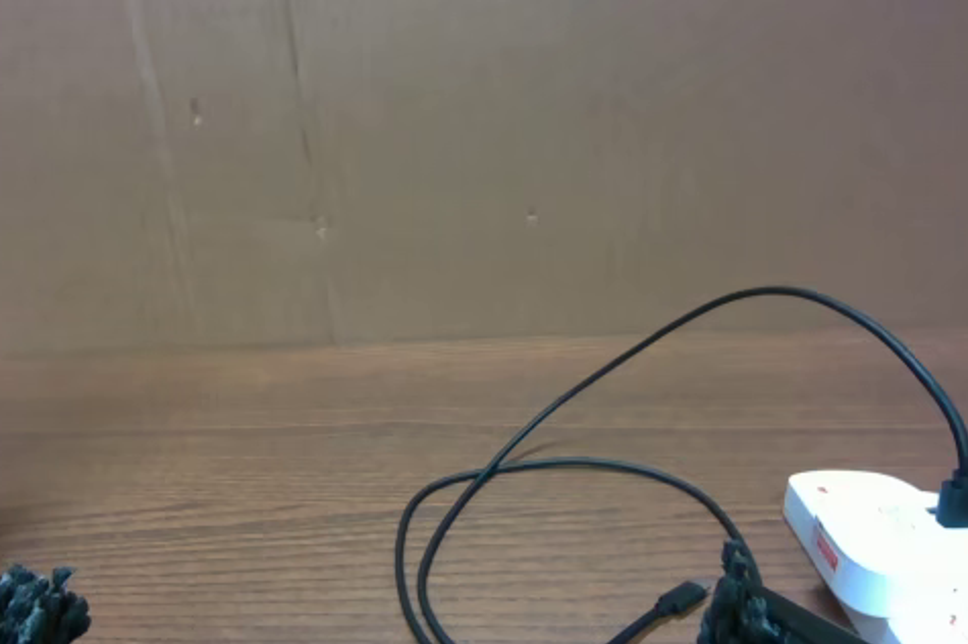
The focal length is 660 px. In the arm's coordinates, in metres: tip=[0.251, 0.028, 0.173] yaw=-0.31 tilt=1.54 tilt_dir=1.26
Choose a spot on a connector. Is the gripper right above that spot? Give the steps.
Connector: at (960, 500)
Spot straight below the gripper: below the image
Error right in the image ≈ 0.218 m
Error up in the image ≈ 0.143 m
Image right, in the arm's axes = (cos(yaw), sin(yaw)) = (cos(-0.31), sin(-0.31)) = (0.952, -0.305)
Image up, in the arm's axes = (-sin(yaw), cos(yaw)) = (0.305, 0.952)
Move = error right × image right + error up × image up = 0.218 × (0.952, -0.305) + 0.143 × (0.305, 0.952) = (0.251, 0.070) m
Target = tip + move = (0.251, 0.028) + (0.251, 0.070) = (0.502, 0.098) m
Length of the move = √(0.251² + 0.070²) = 0.261 m
Lined up (within 0.02 m)? 0.261 ≥ 0.02, so no
